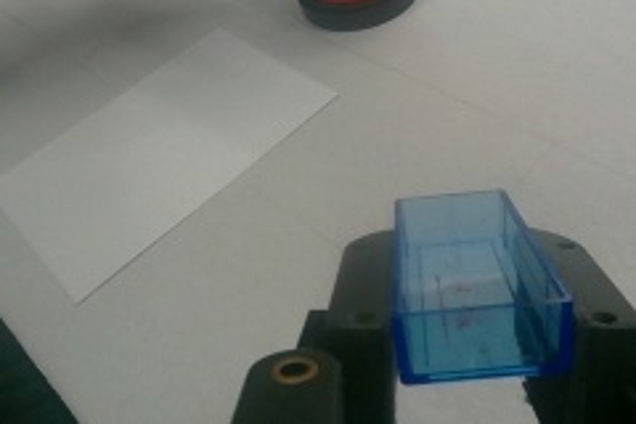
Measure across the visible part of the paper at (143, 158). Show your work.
Real span ≈ 14.4 cm
Edge pixels: (31, 245), (271, 61)
Span in the image = √((271 - 31)² + (245 - 61)²) = 302 px
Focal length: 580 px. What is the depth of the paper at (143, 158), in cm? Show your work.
Distance from the camera = focal length · real span / span in the image = 580 · 14.4 / 302 = 27.7 cm
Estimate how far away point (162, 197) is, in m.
0.257
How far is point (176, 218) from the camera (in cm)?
24.9
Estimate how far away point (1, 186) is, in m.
0.281
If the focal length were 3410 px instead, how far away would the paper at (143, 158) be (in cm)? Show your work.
Distance from the camera = focal length · real span / span in the image = 3410 · 14.4 / 302 = 162.6 cm
